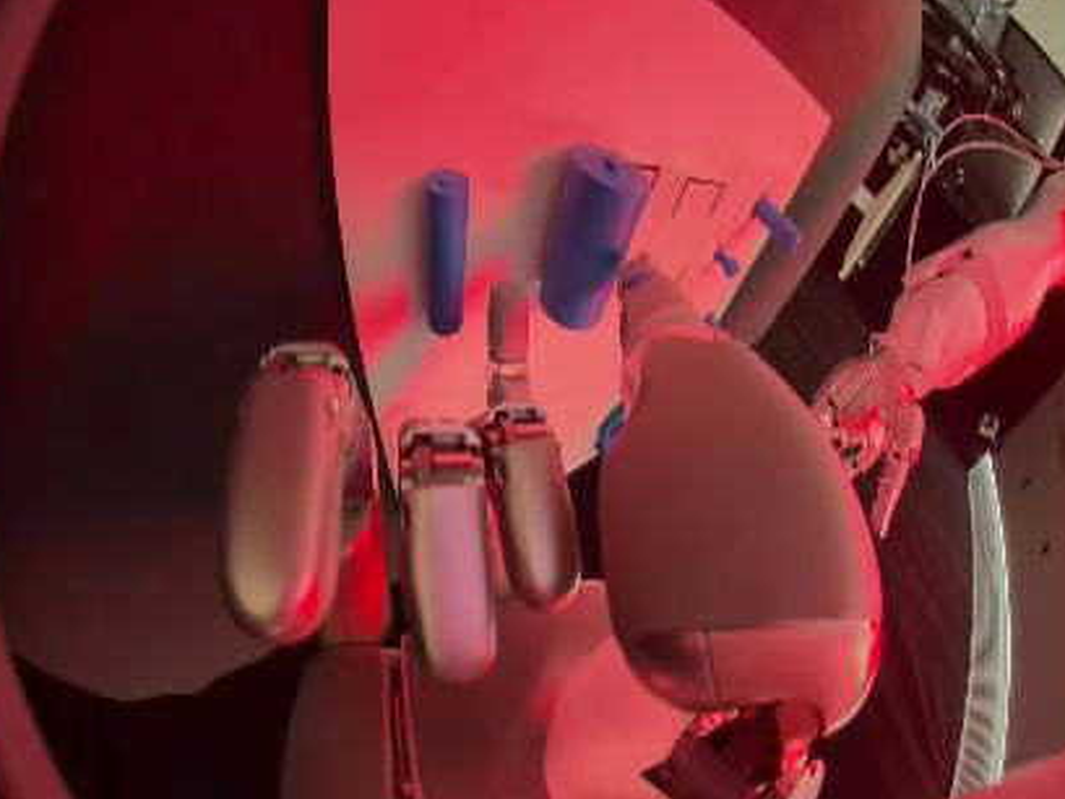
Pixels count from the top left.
the blue cylinder at (600, 204) width (real) (metres)	0.03
